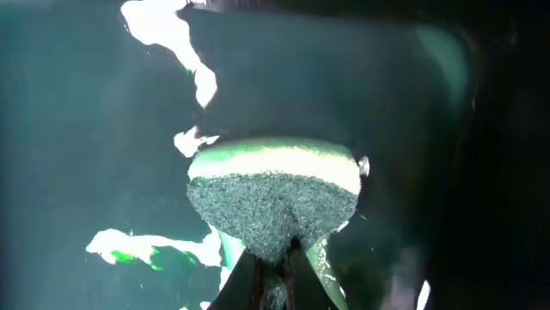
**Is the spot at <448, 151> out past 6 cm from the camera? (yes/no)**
Yes

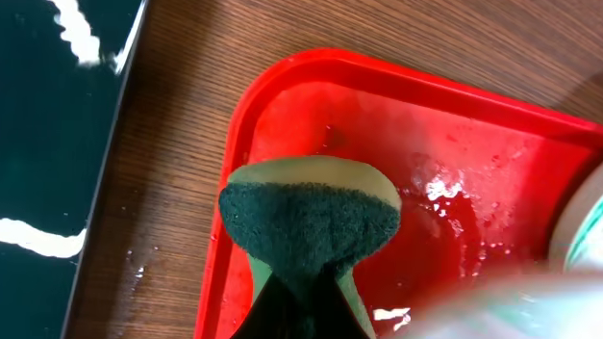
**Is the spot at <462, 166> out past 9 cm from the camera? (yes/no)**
Yes

